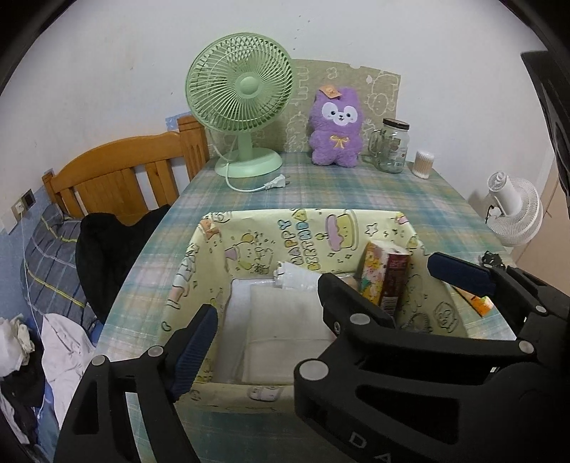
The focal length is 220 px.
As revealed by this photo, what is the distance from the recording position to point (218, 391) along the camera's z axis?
0.09 metres

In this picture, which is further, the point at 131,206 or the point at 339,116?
the point at 131,206

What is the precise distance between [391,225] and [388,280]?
0.06m

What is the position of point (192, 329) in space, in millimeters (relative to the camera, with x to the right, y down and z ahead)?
(-40, 34, 82)

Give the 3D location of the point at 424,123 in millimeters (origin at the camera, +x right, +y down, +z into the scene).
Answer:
(431, -395, 505)

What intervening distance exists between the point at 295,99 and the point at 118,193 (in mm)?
715

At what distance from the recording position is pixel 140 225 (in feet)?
2.33

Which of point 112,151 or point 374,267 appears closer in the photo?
point 374,267

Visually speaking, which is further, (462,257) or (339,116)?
(339,116)

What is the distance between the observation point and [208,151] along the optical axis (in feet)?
1.94

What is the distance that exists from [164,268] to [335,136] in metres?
0.46

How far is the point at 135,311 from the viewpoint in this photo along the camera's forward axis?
22.2 centimetres

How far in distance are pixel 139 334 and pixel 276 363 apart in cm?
17.2

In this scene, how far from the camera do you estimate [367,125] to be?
1.764 ft

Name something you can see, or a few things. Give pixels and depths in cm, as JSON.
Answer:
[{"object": "folded white cloth", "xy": [285, 328], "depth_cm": 16.8}, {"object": "wooden headboard", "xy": [125, 174], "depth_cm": 59.5}, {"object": "purple plush toy", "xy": [335, 128], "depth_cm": 46.6}, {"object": "white plastic-wrapped roll", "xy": [296, 280], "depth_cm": 20.8}, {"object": "yellow cartoon-print fabric bin", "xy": [313, 228], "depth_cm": 20.4}, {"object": "upright tissue pack", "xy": [384, 277], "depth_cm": 16.9}]

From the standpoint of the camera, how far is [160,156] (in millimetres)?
566

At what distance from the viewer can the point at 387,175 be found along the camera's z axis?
0.50 metres

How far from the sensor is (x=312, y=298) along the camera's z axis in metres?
0.19
